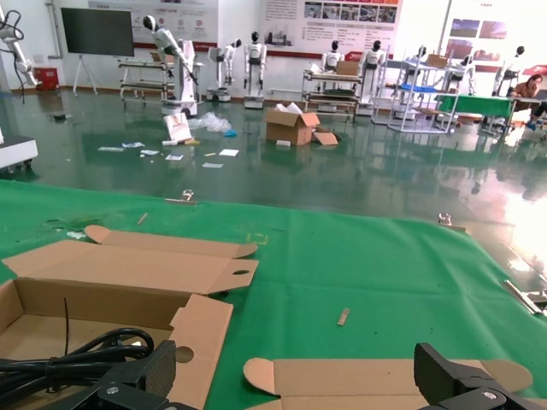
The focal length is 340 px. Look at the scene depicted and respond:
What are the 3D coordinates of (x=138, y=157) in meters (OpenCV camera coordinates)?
(-1.426, -0.519, 3.491)

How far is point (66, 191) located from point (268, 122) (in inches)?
143.83

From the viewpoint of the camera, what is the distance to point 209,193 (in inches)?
111.68

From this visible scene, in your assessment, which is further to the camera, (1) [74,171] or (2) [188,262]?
(1) [74,171]

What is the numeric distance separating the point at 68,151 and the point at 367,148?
3455 millimetres

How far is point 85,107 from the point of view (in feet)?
17.36

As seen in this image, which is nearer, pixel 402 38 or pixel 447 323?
pixel 447 323

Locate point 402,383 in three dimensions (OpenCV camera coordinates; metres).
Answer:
(0.135, 0.188, 0.352)

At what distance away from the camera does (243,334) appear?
0.41m

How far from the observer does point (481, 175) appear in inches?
146.90

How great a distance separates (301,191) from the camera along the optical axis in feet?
9.96

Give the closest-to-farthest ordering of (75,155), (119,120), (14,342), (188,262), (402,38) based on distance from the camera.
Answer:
(14,342), (188,262), (75,155), (119,120), (402,38)

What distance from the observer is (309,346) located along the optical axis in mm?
397

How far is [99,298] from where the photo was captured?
40.1cm

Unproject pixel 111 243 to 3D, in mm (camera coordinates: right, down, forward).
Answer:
(-283, 63, 575)

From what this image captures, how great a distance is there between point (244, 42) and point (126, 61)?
2131 mm

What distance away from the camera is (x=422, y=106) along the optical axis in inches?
228.25

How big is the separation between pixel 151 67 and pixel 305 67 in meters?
2.73

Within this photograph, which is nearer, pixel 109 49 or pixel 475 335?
pixel 475 335

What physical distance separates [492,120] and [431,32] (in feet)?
5.94

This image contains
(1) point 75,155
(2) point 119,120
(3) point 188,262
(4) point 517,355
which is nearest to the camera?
(4) point 517,355

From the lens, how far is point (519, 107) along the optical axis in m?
5.16

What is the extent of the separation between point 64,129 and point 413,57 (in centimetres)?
527.0
